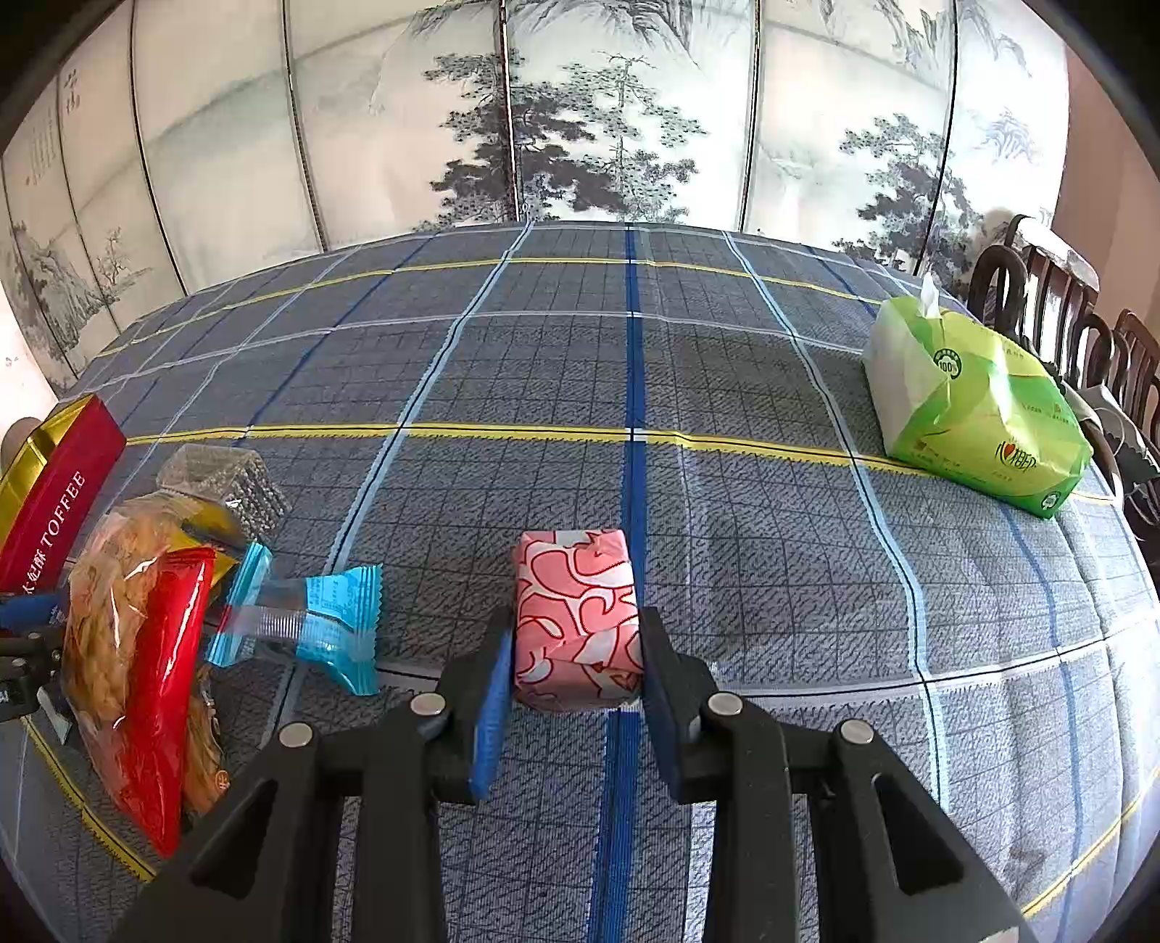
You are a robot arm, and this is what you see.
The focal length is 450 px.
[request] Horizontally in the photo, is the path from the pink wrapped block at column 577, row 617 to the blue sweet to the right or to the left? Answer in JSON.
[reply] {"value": "left"}
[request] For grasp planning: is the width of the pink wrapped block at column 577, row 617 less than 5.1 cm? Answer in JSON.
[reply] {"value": true}
